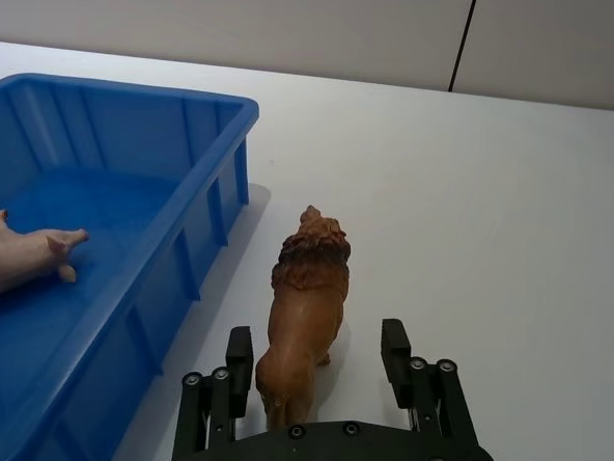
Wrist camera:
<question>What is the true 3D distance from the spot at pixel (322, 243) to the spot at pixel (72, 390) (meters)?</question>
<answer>0.099</answer>
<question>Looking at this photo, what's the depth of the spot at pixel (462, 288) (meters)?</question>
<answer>0.248</answer>
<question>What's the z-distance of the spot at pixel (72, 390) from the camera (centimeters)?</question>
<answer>11.5</answer>
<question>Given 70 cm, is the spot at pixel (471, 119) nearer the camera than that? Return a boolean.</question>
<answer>True</answer>
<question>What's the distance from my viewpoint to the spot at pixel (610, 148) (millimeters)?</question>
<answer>401</answer>
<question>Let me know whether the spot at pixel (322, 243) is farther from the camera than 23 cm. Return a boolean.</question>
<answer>False</answer>
